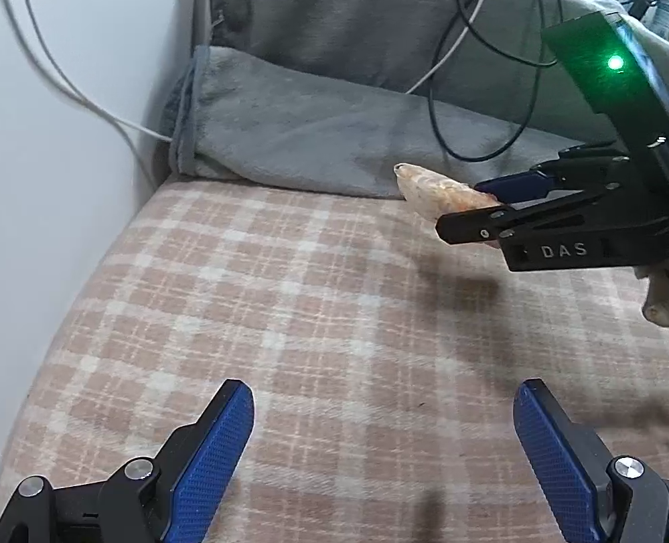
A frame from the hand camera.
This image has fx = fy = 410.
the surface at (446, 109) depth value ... 31.6 cm
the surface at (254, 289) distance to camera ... 24.5 cm
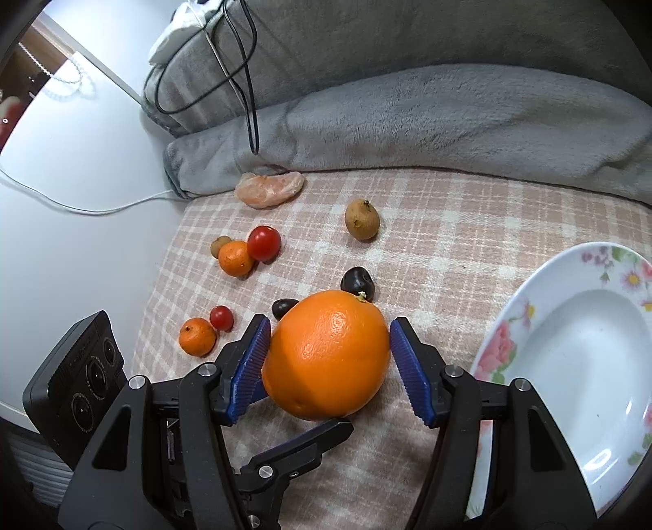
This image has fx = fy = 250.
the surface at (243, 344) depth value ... 9.0 cm
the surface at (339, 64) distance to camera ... 17.7 cm
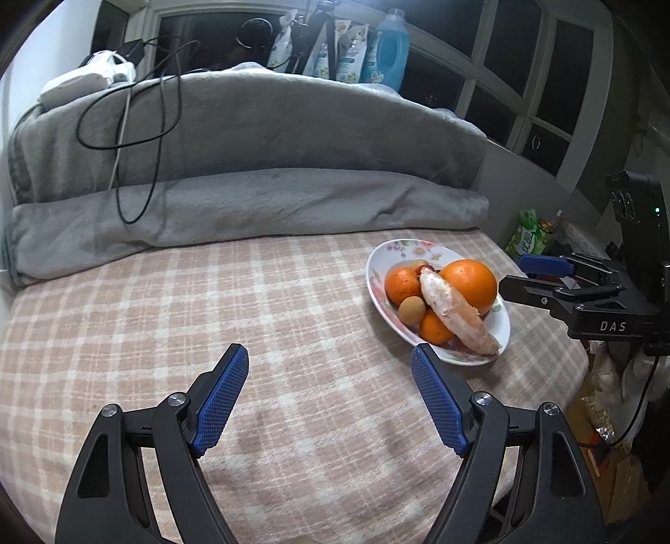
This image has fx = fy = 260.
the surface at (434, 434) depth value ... 16.7 cm
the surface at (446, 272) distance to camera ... 24.9 cm
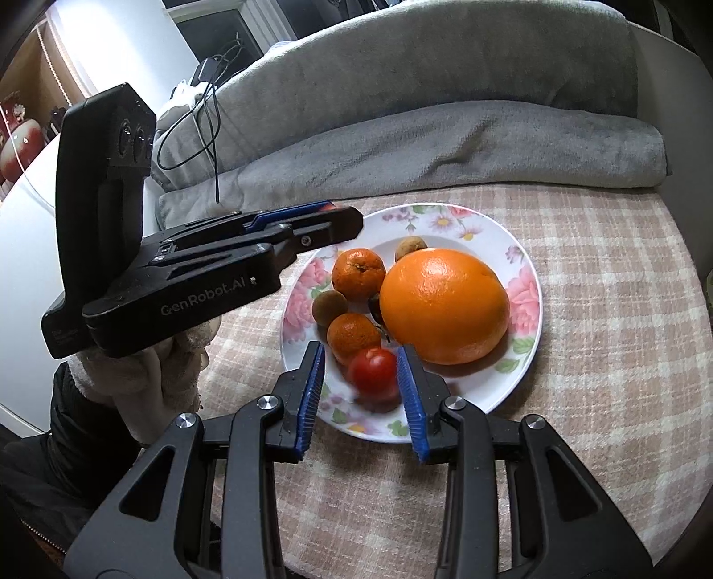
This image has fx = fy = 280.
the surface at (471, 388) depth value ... 13.2 cm
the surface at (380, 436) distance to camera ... 12.5 cm
